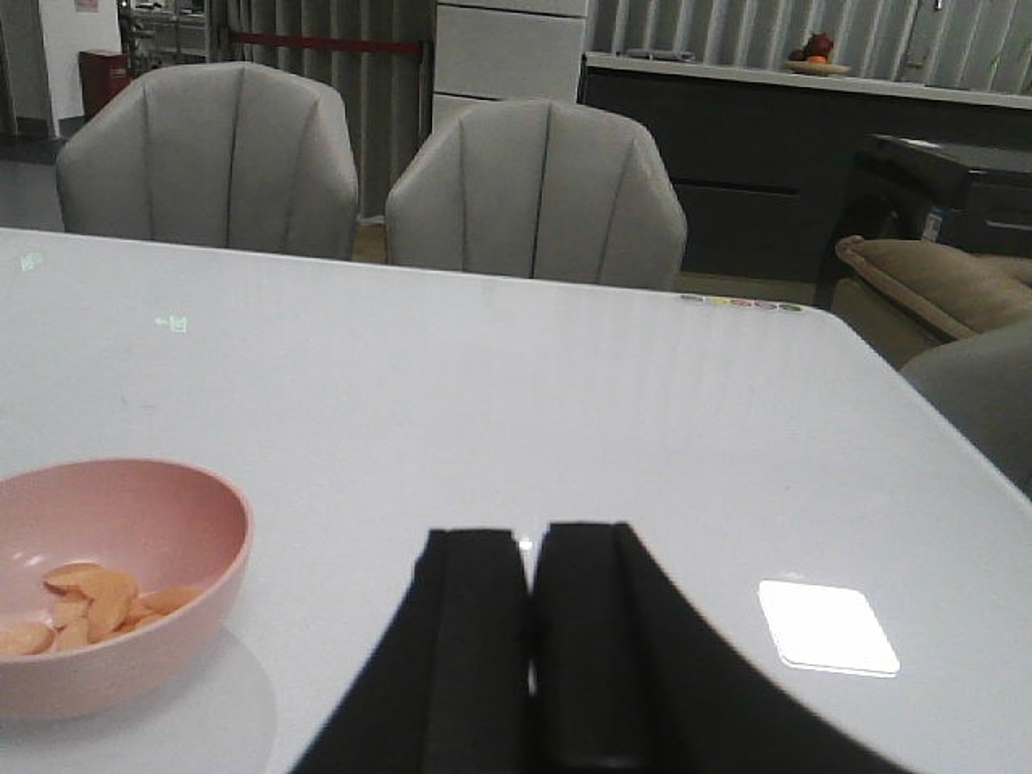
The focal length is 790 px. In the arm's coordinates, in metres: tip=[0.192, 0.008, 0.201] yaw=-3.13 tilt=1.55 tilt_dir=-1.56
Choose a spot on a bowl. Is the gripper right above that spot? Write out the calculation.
Bowl: pixel (166, 523)
Going straight down, the gripper lands at: (532, 586)
Error right in the image ≈ -0.164 m
Error up in the image ≈ 0.228 m
Image right, in the arm's axes = (cos(yaw), sin(yaw)) = (cos(-3.13), sin(-3.13)) = (-1.000, -0.012)
Image up, in the arm's axes = (-sin(yaw), cos(yaw)) = (0.012, -1.000)
Move = error right * image right + error up * image up = -0.164 * (-1.000, -0.012) + 0.228 * (0.012, -1.000) = (0.167, -0.226) m
Goal = tip + move = (0.192, 0.008) + (0.167, -0.226) = (0.359, -0.218) m
Length of the move = sqrt(0.167^2 + (-0.226)^2) = 0.281 m
Lined up (within 0.02 m)? 0.281 >= 0.02, so no
